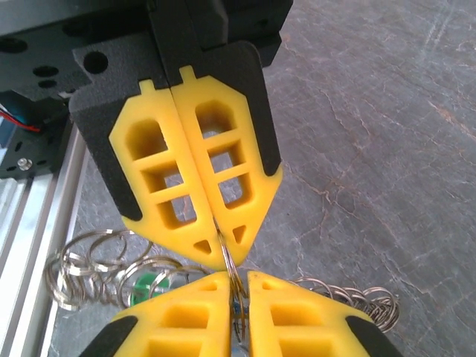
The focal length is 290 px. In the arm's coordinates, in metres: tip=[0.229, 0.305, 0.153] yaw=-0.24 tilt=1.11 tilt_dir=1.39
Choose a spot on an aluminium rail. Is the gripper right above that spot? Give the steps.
Aluminium rail: pixel (37, 216)
Going straight down, the gripper lands at: (263, 344)
Offset right in the picture ≈ -0.226 m
Offset up in the picture ≈ 0.118 m
Picture right, in the arm's axes = (cos(yaw), sin(yaw)) = (cos(-0.24), sin(-0.24)) = (0.971, -0.238)
Picture up, in the arm's axes = (-sin(yaw), cos(yaw)) = (0.238, 0.971)
Move = offset right × picture right + offset up × picture up = -0.226 × (0.971, -0.238) + 0.118 × (0.238, 0.971) = (-0.191, 0.168) m
Target = tip + move = (0.229, 0.305) + (-0.191, 0.168) = (0.038, 0.473) m
Distance to move = √((-0.191)² + 0.168²) = 0.254 m
Lined up (within 0.02 m)? 0.254 ≥ 0.02, so no
